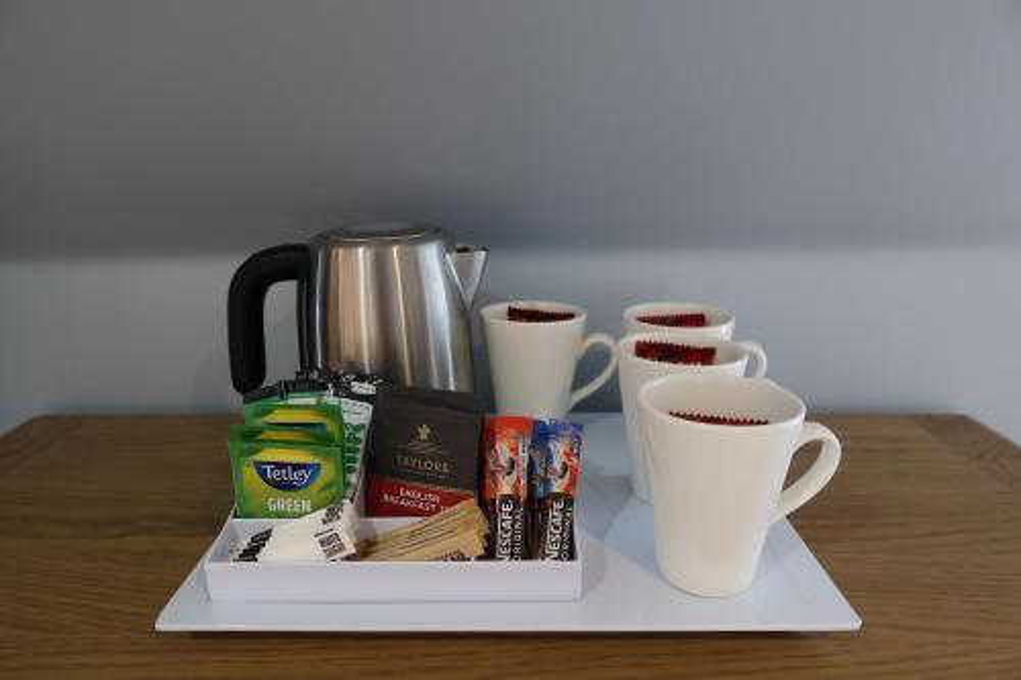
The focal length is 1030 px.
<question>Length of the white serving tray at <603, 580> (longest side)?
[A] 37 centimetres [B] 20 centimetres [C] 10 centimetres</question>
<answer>A</answer>
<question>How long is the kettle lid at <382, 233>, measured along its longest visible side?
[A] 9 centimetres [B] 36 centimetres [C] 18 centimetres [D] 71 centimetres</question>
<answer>A</answer>
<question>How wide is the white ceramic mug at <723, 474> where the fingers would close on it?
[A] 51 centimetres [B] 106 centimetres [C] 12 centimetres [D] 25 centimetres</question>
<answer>C</answer>
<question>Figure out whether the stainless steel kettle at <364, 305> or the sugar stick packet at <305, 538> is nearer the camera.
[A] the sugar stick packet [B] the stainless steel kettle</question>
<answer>A</answer>
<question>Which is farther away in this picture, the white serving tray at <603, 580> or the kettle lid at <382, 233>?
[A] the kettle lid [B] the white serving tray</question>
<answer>A</answer>
